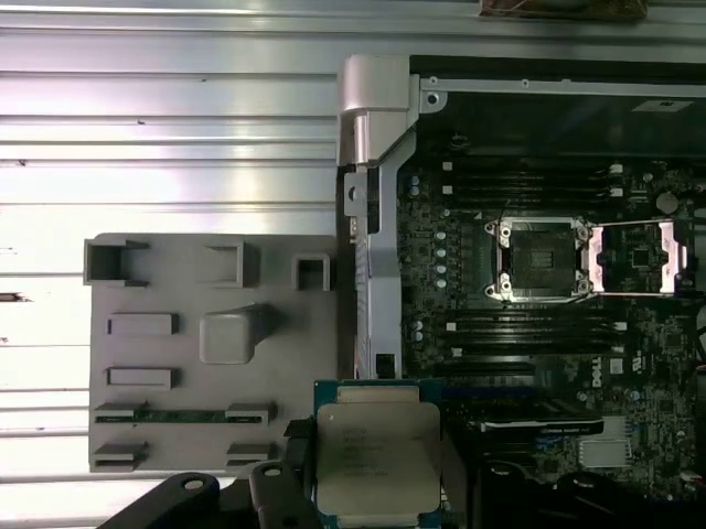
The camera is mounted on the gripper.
how far the motherboard seen at (442, 331) from the fixture tray seen at (209, 277)
Measure in centimeters.

Roughly 21.0 centimetres in a straight line.

Depth estimate for the motherboard seen at (442, 331), please. Measure in centimeters.

It's about 37.8 centimetres away.

How much distance separates the camera from the fixture tray seen at (209, 277) (centimeters)?

It's roughly 38.4 centimetres from the lens.

Range to point (126, 291) (centimeters)?

It's roughly 38.1 centimetres from the lens.

What is the distance between the camera and point (526, 376) (centimeters)?

That's 38.2 centimetres.

Which sits further from the lens, point (608, 497) or point (538, 227)?

Point (538, 227), I'd say.

Could you estimate how far point (195, 348) is from the camera (centimeters)?

The camera is 38.2 centimetres from point (195, 348).

